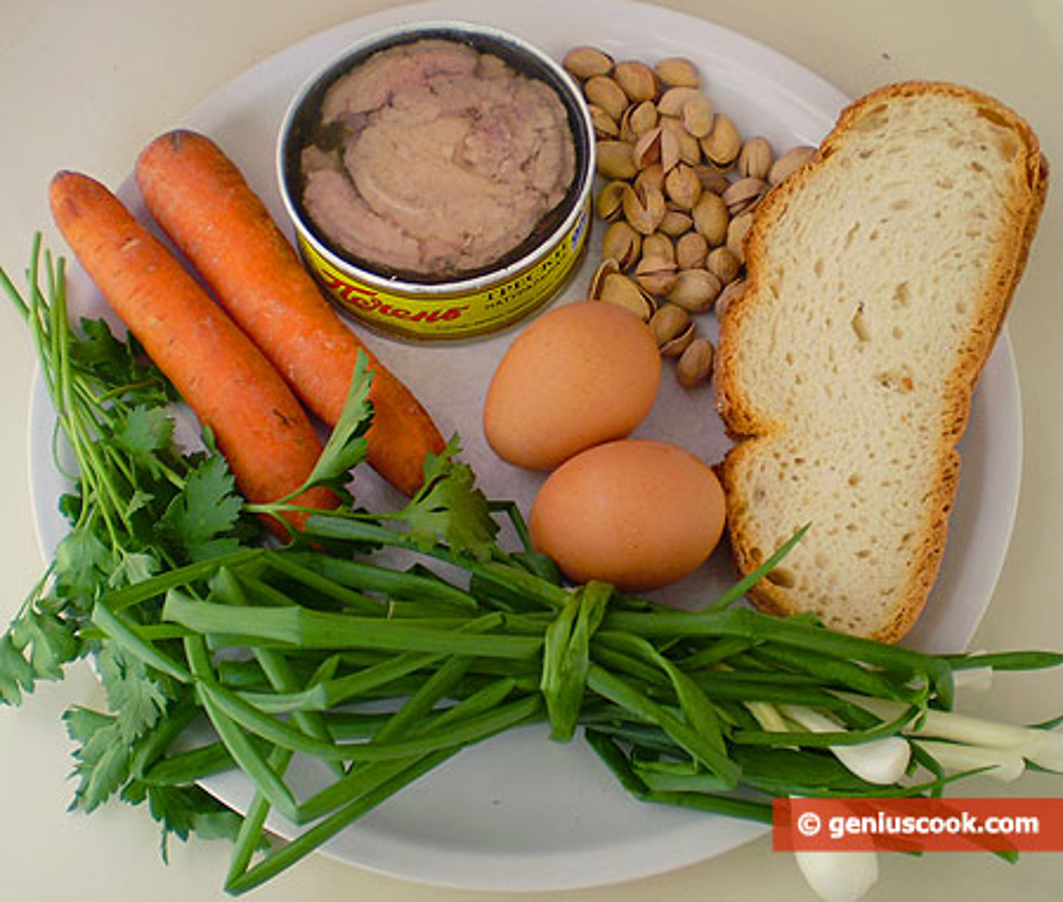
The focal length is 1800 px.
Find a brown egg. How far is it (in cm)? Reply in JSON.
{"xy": [629, 515], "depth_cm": 47.4}
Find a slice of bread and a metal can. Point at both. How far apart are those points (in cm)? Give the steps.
Slice of bread: pixel (872, 348), depth ~ 51.6 cm
Metal can: pixel (473, 289), depth ~ 51.6 cm
Difference in the image plane ~ 11.6 cm
Depth difference = 51.6 - 51.6 = 0.0 cm
Total distance = sqrt(difference in the image plane**2 + depth difference**2) = sqrt(11.6**2 + 0.0**2) = 11.6 cm
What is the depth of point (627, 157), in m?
0.561
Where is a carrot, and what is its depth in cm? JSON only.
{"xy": [279, 296], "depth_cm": 53.1}
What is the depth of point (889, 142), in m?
0.526
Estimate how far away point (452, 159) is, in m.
0.525
